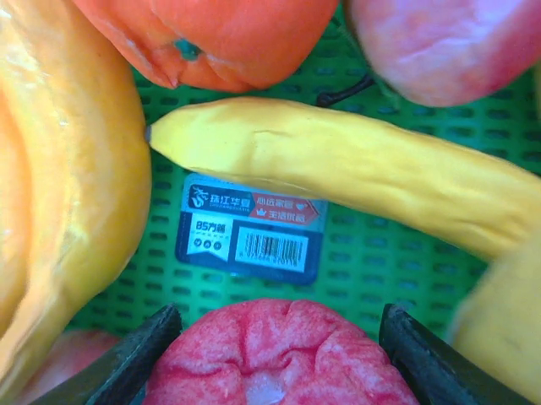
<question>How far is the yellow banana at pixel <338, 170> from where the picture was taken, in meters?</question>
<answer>0.084 meters</answer>
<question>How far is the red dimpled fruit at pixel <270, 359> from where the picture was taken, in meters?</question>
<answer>0.076 meters</answer>
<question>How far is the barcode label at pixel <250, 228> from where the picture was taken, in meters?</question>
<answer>0.122 meters</answer>
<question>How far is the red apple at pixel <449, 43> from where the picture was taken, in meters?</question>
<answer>0.067 meters</answer>
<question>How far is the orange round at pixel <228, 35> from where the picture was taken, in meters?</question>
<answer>0.069 meters</answer>
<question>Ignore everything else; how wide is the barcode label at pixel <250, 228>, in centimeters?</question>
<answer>1.3 centimeters</answer>
